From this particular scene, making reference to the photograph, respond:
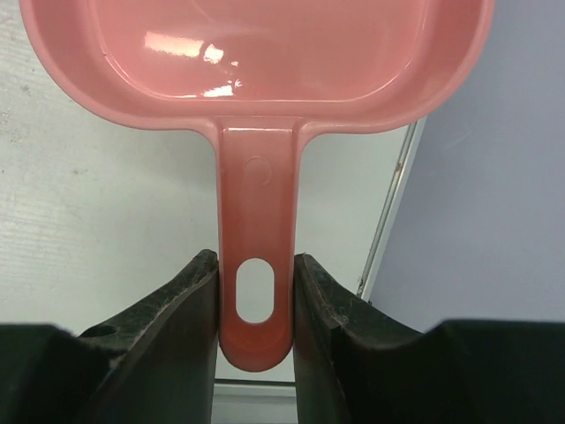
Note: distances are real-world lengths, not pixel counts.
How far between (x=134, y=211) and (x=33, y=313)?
10.2 cm

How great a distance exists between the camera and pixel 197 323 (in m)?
0.08

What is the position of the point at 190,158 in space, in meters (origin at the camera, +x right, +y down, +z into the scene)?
(-0.071, -0.041, 0.291)

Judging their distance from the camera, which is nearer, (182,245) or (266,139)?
(266,139)

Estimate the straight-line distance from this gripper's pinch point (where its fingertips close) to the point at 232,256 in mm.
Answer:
32

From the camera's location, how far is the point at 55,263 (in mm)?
265

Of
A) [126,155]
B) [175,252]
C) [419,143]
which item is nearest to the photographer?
[126,155]

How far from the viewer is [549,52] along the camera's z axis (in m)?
0.33

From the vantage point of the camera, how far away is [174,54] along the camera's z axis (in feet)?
0.40

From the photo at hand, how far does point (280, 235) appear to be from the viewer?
11.7cm

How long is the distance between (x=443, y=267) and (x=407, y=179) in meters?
0.10

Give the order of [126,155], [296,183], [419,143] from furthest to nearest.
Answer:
[419,143] > [126,155] > [296,183]

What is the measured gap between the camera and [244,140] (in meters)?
0.11

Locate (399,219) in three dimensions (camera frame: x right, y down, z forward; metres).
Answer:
(0.122, 0.008, 0.409)

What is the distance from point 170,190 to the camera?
0.950 ft

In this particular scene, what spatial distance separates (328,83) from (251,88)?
0.081 feet

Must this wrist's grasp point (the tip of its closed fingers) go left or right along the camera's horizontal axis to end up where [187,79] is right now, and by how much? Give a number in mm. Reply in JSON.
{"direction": "left", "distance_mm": 20}

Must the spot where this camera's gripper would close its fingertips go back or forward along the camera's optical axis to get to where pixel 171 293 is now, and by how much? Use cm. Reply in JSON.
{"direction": "back", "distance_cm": 5.4}

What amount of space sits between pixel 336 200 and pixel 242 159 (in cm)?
24.9

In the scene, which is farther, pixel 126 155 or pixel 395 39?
pixel 126 155

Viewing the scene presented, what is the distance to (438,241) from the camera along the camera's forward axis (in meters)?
0.38

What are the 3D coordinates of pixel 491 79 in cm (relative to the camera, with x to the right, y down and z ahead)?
(19.1, -12.2, 35.8)

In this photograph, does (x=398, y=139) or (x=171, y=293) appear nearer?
(x=171, y=293)

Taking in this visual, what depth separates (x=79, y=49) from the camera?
11.3 cm

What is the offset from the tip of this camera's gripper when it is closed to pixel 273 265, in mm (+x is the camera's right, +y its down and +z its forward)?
(8, -1, -30)

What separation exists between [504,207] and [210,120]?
1.030 feet

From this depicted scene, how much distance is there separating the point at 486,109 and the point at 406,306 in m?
0.20
